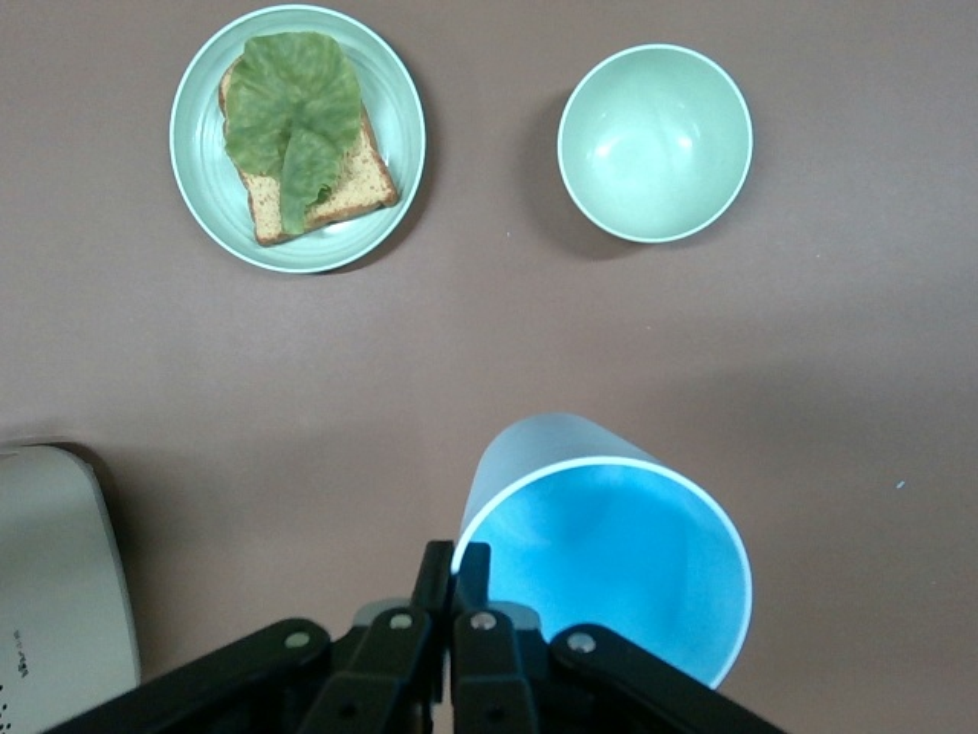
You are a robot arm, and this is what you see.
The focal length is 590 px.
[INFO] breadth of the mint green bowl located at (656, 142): 13.4 cm
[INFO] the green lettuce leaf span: 14.8 cm
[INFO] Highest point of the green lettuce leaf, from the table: 4.2 cm
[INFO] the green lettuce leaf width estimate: 10.1 cm
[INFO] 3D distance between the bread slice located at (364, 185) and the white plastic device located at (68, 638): 40.4 cm
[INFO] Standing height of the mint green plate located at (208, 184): 2.1 cm
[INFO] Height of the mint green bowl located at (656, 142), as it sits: 5.0 cm
